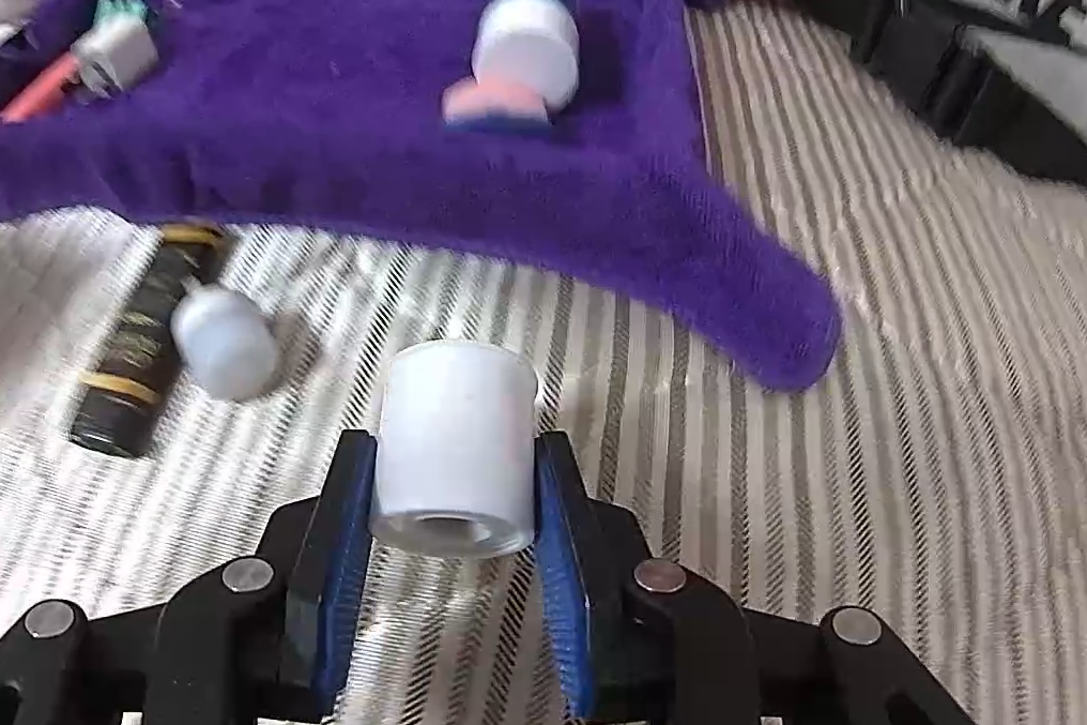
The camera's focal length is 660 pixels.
Operator: To focus on the white cylinder @ column 457, row 450 instead of the dark tube, should a photographer set the lens nearer or farther?
Robot: nearer
Operator: In Hebrew reading order, which of the white cylinder @ column 457, row 450 or the dark tube would be read last?
Robot: the dark tube
Operator: If the dark tube were spun around to face directly toward the white cylinder @ column 457, row 450, which side of the picture would it be facing, right or left?
Robot: right
Operator: Which vertical line of a 3x3 composition grid lies closer to the small white bottle @ column 227, row 342: left or right?
Robot: left
